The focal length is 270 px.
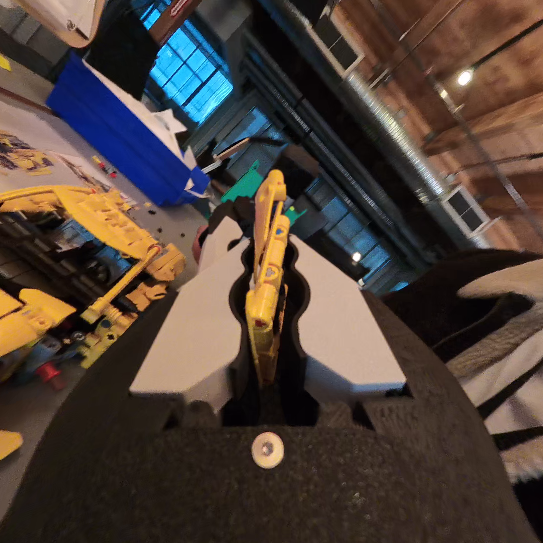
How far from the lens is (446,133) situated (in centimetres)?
348.4

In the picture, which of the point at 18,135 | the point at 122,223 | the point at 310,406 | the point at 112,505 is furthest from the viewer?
the point at 18,135

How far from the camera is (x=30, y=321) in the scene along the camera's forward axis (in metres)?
0.124

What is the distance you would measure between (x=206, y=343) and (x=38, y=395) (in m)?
0.134

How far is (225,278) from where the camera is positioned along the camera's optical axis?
101 millimetres

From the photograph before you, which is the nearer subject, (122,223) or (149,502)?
(149,502)

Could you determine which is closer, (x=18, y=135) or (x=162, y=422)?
(x=162, y=422)

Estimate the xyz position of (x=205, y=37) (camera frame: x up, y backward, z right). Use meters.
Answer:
(4.207, -4.706, -1.188)

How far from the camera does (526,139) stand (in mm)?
2782

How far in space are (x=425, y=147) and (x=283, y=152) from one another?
432.9 cm

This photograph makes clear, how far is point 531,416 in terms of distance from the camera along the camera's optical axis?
253mm

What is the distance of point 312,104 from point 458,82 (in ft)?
8.438

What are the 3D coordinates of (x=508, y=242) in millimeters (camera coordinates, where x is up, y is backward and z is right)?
(436, -4011, 3567)

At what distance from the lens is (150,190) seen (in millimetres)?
533

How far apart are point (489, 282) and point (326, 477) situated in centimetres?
38.5

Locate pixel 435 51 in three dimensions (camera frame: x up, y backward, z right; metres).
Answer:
(2.396, -2.835, 1.776)

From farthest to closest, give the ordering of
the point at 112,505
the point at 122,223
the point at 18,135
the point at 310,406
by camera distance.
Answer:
the point at 18,135, the point at 310,406, the point at 122,223, the point at 112,505

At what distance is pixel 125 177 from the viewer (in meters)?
0.523

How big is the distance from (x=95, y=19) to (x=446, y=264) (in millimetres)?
648

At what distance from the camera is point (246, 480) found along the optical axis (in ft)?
0.155

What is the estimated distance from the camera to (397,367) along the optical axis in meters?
0.070

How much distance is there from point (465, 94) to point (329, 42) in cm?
164.4
